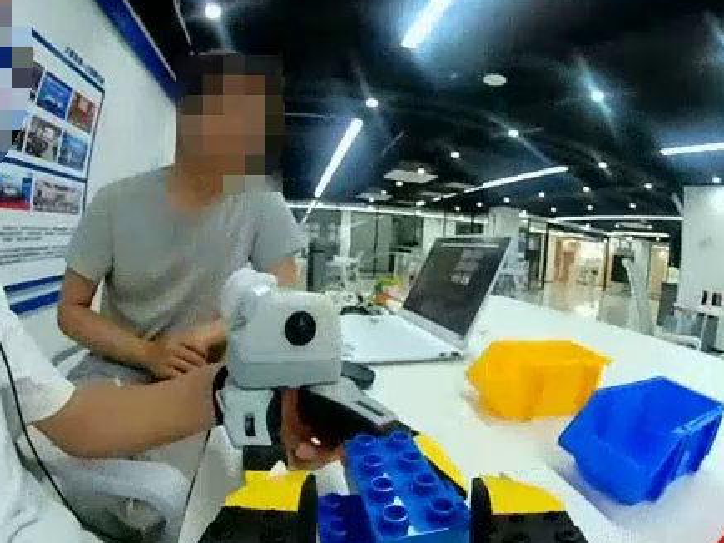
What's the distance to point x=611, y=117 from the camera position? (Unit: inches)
108.4 in, roughly.
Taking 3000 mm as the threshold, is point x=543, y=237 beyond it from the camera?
yes
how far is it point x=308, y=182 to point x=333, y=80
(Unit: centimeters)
Around 248.7 cm, point to point.
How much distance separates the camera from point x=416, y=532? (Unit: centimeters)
The camera is 8.3 cm from point x=416, y=532.
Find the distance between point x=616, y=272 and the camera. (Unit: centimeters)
It's about 446.3 cm away.
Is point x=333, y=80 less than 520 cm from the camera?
yes
